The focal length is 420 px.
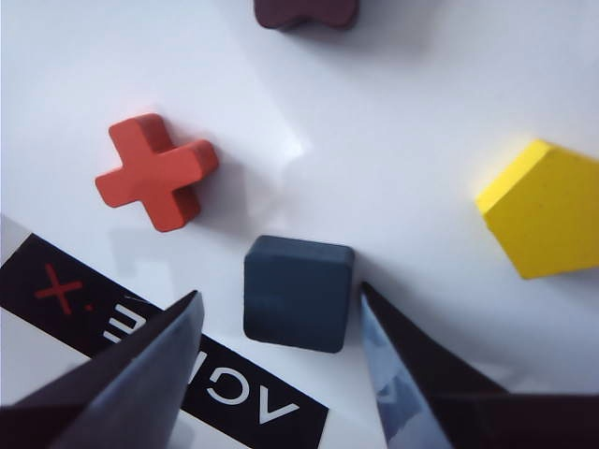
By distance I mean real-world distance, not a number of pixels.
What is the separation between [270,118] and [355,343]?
0.079 meters

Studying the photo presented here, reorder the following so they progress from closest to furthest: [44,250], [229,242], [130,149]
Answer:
[130,149] → [229,242] → [44,250]

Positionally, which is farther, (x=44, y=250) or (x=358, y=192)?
(x=44, y=250)

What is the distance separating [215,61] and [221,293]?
7.4cm

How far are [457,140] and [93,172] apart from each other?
110mm

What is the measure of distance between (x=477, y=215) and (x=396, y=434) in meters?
0.063

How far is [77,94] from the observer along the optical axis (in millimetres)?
125

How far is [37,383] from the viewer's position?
23.5cm

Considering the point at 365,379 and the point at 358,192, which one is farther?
the point at 365,379

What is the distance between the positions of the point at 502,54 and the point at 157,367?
10.6 cm

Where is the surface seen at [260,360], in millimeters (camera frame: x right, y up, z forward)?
(-16, -49, 152)

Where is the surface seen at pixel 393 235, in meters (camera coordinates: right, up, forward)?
(0.027, -0.004, 0.127)

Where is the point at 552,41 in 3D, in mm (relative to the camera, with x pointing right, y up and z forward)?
(58, 43, 100)

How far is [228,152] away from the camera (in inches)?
4.92

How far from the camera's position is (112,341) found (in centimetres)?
21.4

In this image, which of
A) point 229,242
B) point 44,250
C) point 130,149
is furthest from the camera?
point 44,250

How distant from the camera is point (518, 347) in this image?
13.6cm

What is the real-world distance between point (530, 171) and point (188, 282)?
0.356 feet

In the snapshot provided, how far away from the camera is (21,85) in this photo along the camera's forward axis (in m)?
0.127

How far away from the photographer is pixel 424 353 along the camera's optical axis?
3.53 inches

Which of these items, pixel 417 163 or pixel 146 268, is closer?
pixel 417 163

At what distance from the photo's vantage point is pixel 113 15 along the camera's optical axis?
0.376ft

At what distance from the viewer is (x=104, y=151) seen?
0.131 metres
